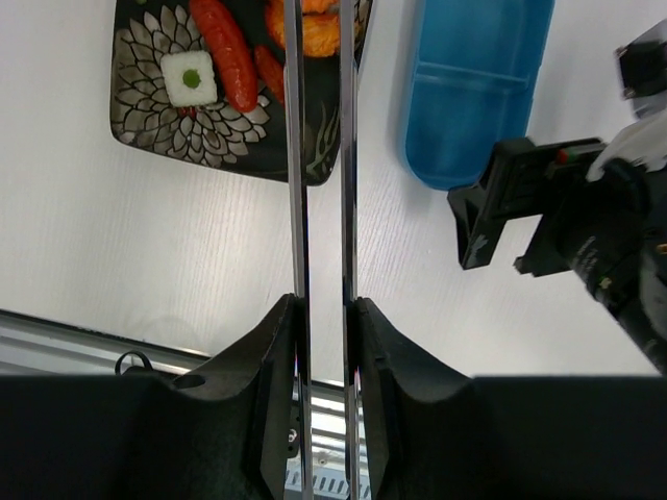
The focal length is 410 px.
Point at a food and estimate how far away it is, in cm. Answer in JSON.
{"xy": [216, 25], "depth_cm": 31.4}
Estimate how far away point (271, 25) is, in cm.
32.2
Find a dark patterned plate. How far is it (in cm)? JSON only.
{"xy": [214, 135], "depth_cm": 35.4}
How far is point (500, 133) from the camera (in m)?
0.367
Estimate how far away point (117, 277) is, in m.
0.399
